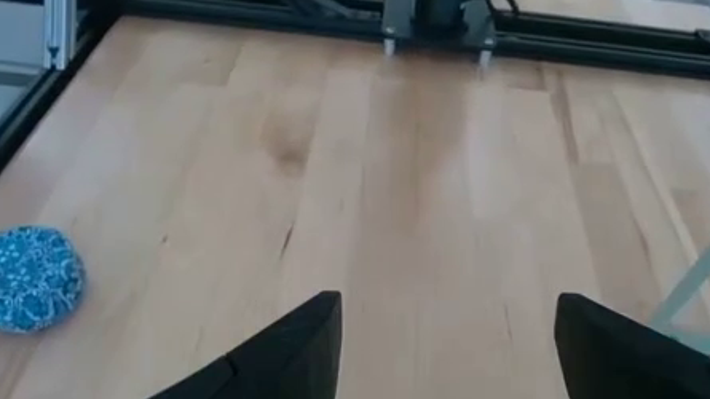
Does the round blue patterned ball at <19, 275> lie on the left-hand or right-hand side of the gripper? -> left
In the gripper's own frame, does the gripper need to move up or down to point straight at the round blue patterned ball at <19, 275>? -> down
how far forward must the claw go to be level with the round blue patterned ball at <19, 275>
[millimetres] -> approximately 178 millimetres
